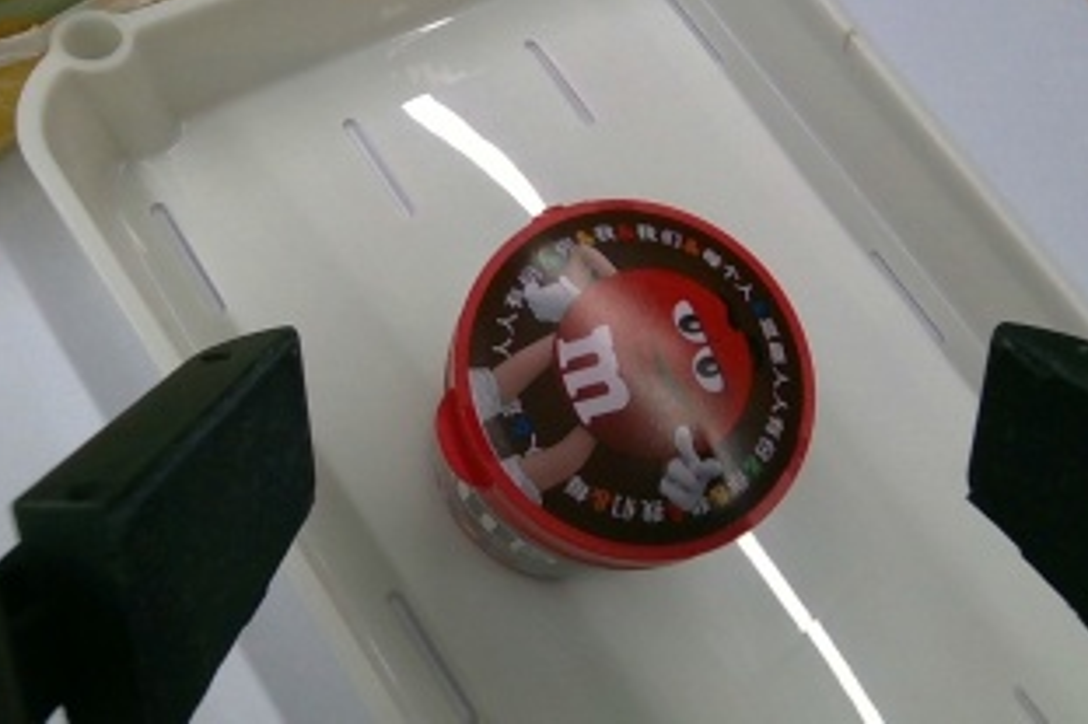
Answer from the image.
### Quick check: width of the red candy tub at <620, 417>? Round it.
Just about 6cm.

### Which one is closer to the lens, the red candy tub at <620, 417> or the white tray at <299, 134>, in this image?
The red candy tub is closer.

